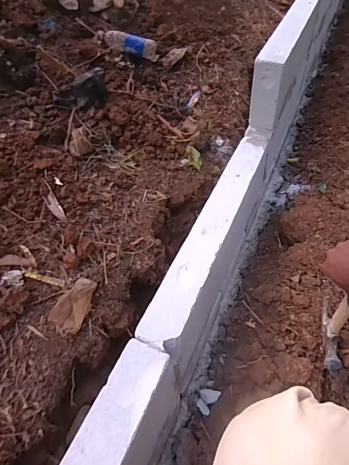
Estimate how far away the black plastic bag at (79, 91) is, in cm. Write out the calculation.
Edge pixels: (53, 94), (107, 94)
Real size ~ 15.8 cm
Size in pixels = 107 - 53 = 54 px
Focal length ~ 320 px
Distance = focal length * real size / size in pixels = 320 * 15.8 / 54 = 93.6 cm
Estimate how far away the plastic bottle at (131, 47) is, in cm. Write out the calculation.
Edge pixels: (97, 34), (156, 51)
Real size ~ 21.8 cm
Size in pixels = sqrt((156 - 97)**2 + (51 - 34)**2) = 61 px
Distance = focal length * real size / size in pixels = 320 * 21.8 / 61 = 114.4 cm
